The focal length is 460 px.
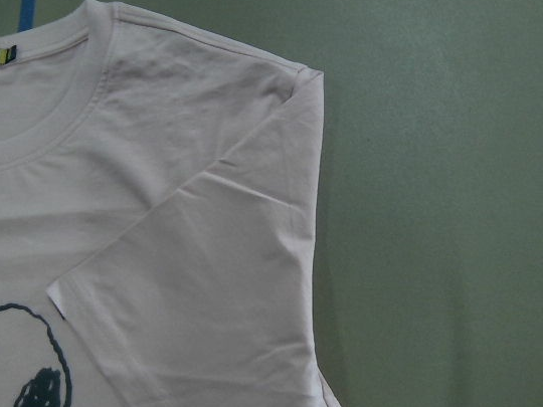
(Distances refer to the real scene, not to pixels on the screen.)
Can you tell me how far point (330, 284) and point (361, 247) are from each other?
0.092 ft

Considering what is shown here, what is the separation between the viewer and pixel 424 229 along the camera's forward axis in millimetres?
264

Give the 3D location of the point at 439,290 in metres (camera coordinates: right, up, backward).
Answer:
(0.094, -0.049, -0.256)

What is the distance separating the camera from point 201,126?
291 mm

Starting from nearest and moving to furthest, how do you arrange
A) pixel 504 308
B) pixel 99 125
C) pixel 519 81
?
pixel 504 308
pixel 519 81
pixel 99 125

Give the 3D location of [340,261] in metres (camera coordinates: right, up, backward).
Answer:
(0.040, -0.034, -0.266)

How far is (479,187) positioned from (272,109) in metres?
0.131

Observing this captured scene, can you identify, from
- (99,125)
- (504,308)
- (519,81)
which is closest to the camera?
(504,308)

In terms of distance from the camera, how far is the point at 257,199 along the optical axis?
276mm

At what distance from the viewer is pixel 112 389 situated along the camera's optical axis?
0.866 feet

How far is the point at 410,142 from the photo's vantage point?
0.276 m

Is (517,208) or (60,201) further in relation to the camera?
(60,201)

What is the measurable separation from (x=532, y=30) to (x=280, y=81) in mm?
158

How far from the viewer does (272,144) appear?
0.281 m

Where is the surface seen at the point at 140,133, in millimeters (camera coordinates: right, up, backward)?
(-82, 44, -295)

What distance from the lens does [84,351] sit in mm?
270

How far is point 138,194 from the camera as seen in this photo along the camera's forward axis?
0.286 meters

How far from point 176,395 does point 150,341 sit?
0.034m

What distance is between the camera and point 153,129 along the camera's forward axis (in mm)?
294

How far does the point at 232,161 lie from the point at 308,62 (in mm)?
79

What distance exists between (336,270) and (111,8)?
8.88 inches

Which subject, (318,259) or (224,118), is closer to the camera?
(318,259)

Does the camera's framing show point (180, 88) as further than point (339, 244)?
Yes
